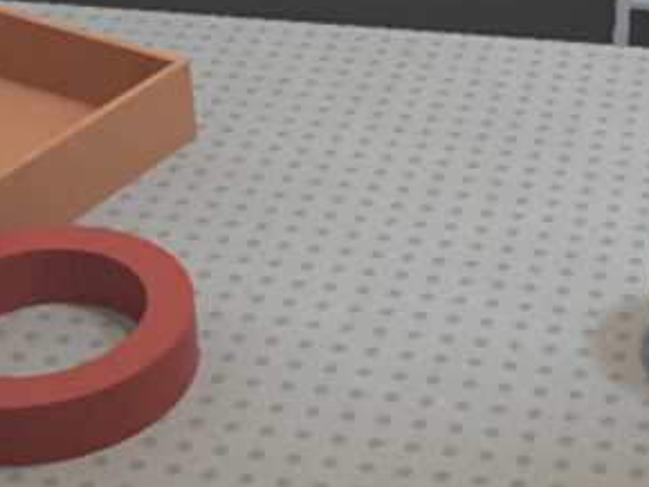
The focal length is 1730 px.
Depth of the surface at x=571, y=407 from the viewer?
(1) 0.918 meters
(2) 0.575 meters
Answer: 2
Guess how far the surface at x=149, y=344 is from the lens.
(1) 0.577 meters
(2) 0.858 meters
Answer: 1
the camera and the surface at x=1, y=66 less than 1 meter apart?
(1) Yes
(2) No
Answer: 1
